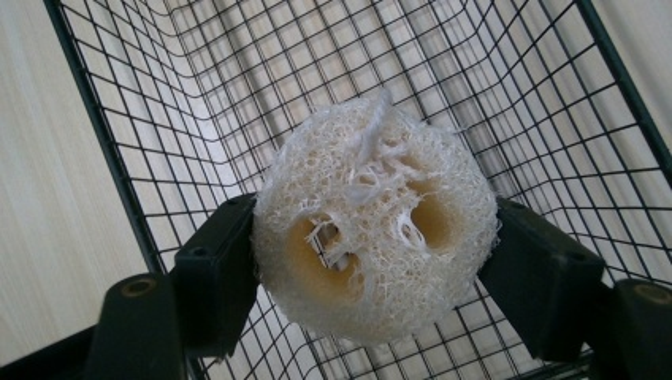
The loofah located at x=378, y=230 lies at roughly 0.072 m from the camera.
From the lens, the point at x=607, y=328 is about 0.061 m away.
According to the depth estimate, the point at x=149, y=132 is 0.196 m from the camera.
